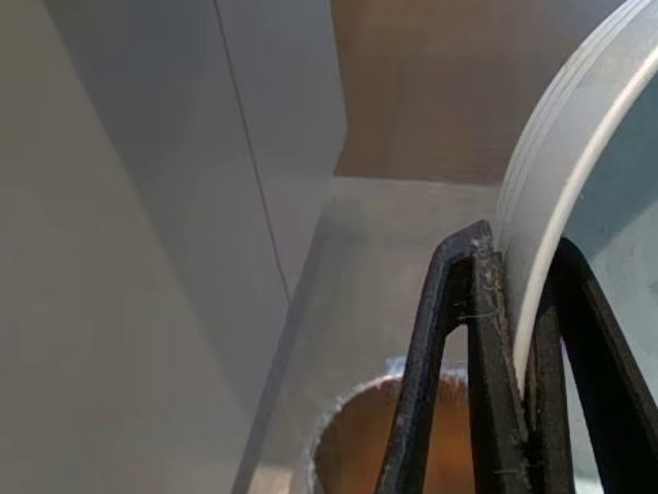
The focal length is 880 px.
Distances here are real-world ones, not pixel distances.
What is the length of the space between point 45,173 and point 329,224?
2.480 ft

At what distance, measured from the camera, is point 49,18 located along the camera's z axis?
21.40 inches

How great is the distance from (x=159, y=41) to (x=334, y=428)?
0.336 meters

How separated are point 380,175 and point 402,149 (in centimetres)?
6.6

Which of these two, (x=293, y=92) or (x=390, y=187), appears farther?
(x=390, y=187)

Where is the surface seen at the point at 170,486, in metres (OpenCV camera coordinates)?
(-0.133, 0.203, 0.759)

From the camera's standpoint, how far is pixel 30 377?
0.549 m

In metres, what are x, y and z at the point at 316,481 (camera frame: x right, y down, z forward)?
(-0.009, 0.188, 0.709)

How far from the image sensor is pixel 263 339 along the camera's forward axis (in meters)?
0.979

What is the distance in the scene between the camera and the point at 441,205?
1.292m

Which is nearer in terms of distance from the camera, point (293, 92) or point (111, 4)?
point (111, 4)

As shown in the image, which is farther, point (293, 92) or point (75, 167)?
point (293, 92)

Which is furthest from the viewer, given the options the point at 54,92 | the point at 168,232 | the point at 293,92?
the point at 293,92

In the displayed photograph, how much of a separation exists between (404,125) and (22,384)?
97.3 cm

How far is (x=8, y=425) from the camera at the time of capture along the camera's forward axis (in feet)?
1.740

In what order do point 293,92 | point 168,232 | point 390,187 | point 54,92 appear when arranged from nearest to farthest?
point 54,92
point 168,232
point 293,92
point 390,187

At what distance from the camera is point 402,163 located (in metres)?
1.362

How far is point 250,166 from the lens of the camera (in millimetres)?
893

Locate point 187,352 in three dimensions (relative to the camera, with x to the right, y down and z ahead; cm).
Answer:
(-11.9, 9.1, 77.7)

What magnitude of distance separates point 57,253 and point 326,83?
2.046ft

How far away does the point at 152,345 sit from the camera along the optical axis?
70.9 cm

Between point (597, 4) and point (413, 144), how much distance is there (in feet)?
1.694

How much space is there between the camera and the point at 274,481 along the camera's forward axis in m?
1.014
